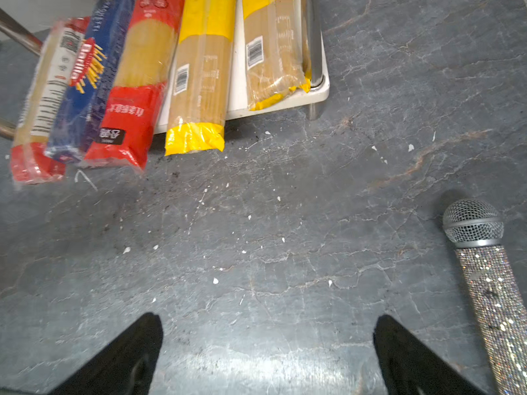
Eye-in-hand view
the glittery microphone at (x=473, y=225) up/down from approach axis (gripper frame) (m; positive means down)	0.040
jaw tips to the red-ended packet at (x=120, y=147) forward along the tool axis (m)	0.216
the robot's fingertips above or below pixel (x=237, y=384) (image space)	above
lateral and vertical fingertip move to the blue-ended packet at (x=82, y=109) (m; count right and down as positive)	[-0.251, -0.052]
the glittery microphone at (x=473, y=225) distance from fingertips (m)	0.254
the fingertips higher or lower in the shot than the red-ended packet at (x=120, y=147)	lower
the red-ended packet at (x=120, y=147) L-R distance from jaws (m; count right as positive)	-0.183
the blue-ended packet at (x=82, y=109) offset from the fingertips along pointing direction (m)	0.264
